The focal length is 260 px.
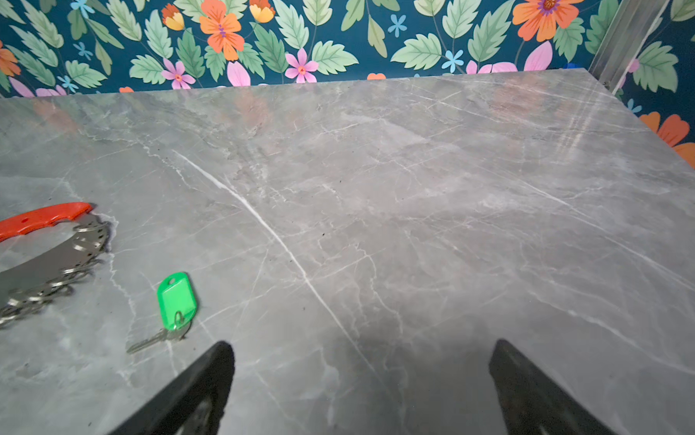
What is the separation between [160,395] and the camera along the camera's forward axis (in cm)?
7.0

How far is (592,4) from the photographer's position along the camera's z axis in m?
0.32

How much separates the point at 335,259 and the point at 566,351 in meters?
0.15

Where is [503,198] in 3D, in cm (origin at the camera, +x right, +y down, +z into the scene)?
(13.6, -1.5, 21.9)

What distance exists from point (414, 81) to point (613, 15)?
275mm

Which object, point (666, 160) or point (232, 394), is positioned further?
point (666, 160)

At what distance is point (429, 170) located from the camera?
9.99 inches

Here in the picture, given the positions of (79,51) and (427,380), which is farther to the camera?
(79,51)

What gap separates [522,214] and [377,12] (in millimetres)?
342

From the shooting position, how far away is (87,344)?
191 millimetres

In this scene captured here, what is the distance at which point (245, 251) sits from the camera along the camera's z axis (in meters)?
0.22

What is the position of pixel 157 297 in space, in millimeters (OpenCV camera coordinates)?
(-142, 56, 206)

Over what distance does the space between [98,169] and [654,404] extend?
52.4 centimetres

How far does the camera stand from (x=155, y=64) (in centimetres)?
48.9

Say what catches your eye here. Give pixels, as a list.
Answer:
- keyring (177, 302)

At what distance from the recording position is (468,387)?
5.60 inches

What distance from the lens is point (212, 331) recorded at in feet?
0.60

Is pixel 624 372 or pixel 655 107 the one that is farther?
pixel 655 107
